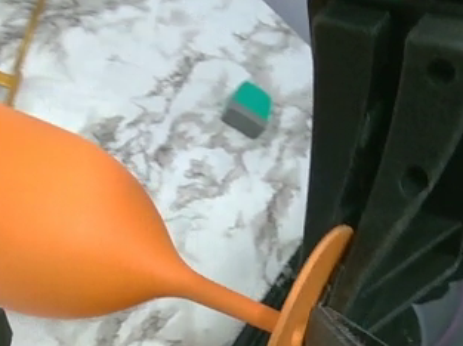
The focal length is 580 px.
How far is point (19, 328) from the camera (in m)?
0.418
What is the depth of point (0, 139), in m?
0.225
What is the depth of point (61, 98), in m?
0.516
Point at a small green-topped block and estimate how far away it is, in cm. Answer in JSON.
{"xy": [249, 107], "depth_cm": 58.8}
